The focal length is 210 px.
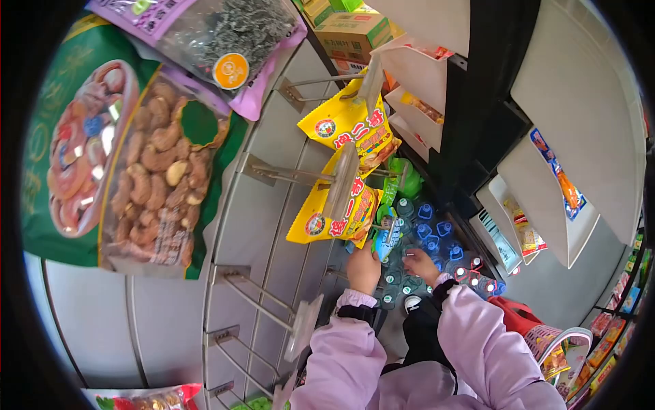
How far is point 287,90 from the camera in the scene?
9.56 inches

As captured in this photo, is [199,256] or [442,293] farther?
[442,293]

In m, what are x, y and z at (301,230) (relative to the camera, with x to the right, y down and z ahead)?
(-0.042, 0.031, 0.222)

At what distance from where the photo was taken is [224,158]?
0.567 ft

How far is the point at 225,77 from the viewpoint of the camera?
139 mm

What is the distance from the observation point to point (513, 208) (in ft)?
1.481

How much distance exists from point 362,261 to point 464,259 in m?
0.804

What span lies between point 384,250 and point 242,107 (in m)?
0.467

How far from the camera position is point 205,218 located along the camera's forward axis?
164 millimetres

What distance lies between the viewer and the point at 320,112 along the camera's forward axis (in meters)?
0.241

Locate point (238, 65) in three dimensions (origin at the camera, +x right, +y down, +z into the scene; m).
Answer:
(-0.090, -0.120, 0.142)

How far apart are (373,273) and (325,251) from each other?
12.7 centimetres

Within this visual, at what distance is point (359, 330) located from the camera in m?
0.270

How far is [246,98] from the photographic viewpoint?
17.3 cm

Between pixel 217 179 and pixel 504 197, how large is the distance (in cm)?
69.0

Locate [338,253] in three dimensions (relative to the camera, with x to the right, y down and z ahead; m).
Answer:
(-0.005, 0.134, 0.526)

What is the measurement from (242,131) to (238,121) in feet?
0.045

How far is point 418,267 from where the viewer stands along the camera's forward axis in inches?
17.62

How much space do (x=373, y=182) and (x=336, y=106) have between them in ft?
1.285
